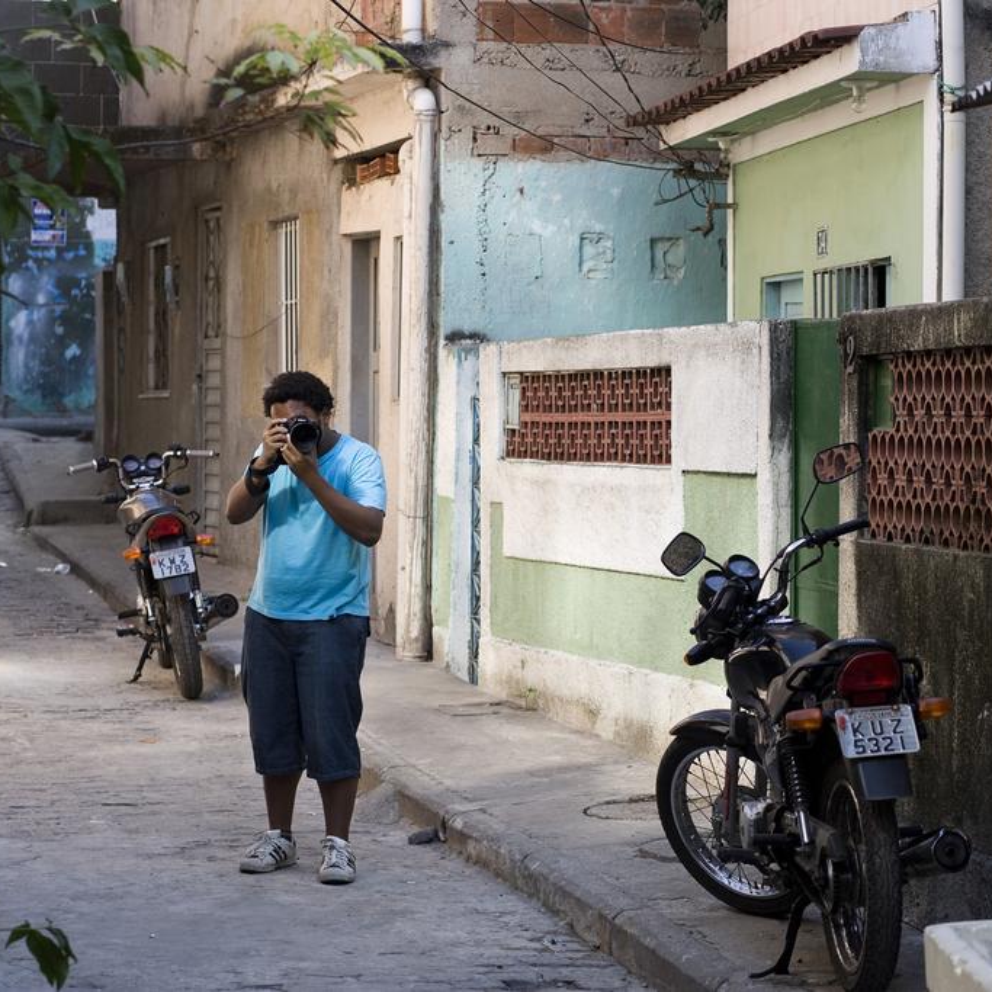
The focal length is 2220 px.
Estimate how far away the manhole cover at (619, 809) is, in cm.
903.9
